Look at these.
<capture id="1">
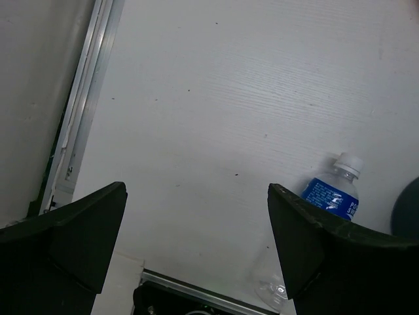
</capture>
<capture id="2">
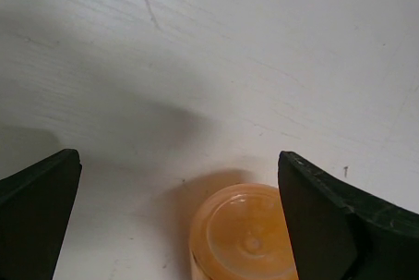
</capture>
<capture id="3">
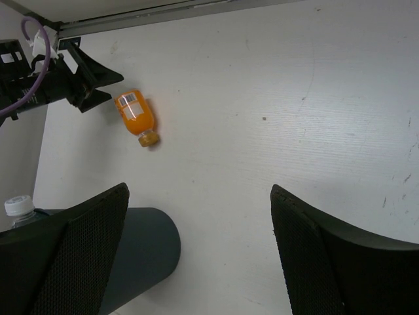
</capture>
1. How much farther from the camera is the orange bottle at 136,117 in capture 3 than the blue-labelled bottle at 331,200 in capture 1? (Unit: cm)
24.9 centimetres
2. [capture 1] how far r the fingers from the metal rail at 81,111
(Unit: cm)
33.7 centimetres
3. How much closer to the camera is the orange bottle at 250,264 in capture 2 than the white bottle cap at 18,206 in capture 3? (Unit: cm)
17.9 centimetres
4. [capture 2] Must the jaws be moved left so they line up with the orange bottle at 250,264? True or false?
False
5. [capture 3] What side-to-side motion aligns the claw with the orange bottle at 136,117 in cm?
Left 15.1 centimetres
